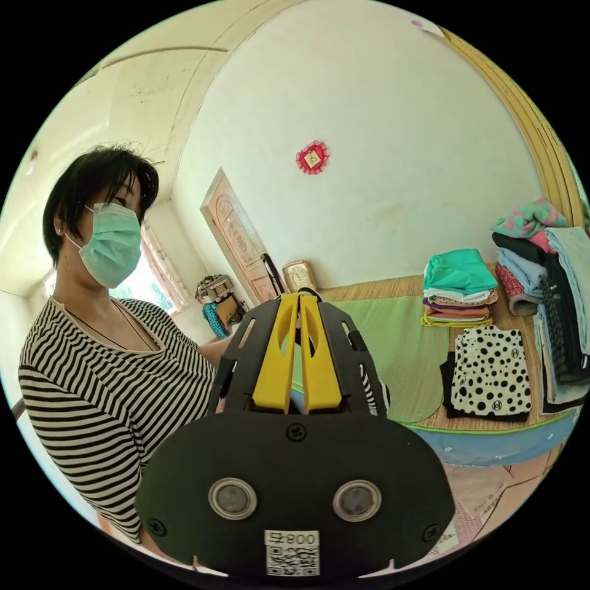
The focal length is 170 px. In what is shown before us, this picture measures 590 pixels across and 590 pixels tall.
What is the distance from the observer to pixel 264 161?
1221mm

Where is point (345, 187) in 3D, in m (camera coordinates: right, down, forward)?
(0.322, -0.762, 1.020)

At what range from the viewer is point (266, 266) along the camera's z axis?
1.967 metres

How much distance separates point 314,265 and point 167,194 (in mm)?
3299

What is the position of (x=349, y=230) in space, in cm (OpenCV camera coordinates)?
(37.8, -49.8, 119.1)

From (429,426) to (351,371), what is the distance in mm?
550

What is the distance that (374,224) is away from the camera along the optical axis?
105.1cm

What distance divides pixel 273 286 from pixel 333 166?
1451 millimetres

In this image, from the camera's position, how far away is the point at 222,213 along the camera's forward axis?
2065 millimetres

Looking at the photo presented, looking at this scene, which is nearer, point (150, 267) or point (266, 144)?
point (266, 144)

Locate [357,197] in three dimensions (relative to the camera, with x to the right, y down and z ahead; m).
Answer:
(0.401, -0.681, 1.016)

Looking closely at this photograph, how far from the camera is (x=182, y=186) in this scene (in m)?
2.152

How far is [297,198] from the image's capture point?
4.208 ft

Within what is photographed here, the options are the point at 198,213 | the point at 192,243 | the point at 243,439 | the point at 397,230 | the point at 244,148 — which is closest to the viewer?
the point at 243,439

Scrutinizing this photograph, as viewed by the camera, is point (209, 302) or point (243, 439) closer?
point (243, 439)

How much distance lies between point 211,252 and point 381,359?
117.44 inches

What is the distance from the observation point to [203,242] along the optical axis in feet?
8.972

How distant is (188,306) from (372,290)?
124.33 inches

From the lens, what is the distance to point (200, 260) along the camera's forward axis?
10.290 feet

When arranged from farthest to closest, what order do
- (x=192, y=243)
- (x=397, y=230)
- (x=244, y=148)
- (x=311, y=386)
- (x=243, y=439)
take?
(x=192, y=243), (x=244, y=148), (x=397, y=230), (x=311, y=386), (x=243, y=439)

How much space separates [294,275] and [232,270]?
4.327ft

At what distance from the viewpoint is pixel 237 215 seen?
1910mm
